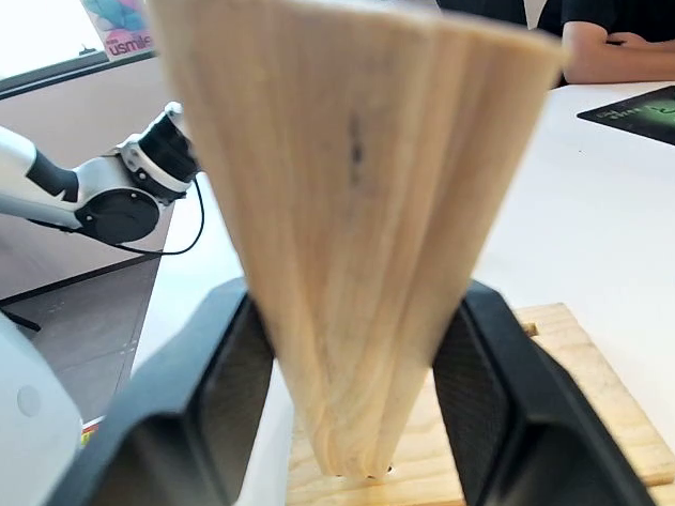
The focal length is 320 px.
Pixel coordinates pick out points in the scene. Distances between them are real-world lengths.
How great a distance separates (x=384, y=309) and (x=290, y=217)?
0.027 m

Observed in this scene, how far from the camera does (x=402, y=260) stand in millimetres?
60

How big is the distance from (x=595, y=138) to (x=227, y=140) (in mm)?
714

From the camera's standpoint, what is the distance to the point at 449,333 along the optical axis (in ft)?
0.235

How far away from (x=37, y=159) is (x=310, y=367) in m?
0.404

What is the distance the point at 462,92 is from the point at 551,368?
49 mm

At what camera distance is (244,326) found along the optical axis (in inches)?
2.62

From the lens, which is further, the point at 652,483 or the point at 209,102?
the point at 652,483

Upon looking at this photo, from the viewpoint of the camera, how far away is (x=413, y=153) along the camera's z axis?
5.0cm

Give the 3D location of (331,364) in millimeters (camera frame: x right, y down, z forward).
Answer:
(-2, 28, 79)

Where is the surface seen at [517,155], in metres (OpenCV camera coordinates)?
(0.029, -0.015, 0.052)

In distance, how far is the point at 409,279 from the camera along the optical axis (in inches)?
2.45

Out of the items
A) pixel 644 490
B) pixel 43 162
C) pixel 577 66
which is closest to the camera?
pixel 644 490

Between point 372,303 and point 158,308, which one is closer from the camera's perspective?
point 372,303

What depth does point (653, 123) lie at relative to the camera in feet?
1.882

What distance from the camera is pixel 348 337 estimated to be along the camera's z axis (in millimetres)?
72

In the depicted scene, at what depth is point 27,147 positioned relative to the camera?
0.328 meters

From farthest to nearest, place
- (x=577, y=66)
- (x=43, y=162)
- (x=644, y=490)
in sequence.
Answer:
1. (x=577, y=66)
2. (x=43, y=162)
3. (x=644, y=490)

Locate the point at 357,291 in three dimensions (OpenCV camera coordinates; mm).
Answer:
(4, 8, 64)

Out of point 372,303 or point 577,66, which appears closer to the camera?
point 372,303

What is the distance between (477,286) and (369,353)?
29 millimetres

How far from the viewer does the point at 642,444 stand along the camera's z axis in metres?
0.188

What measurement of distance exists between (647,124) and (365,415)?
2.549 feet
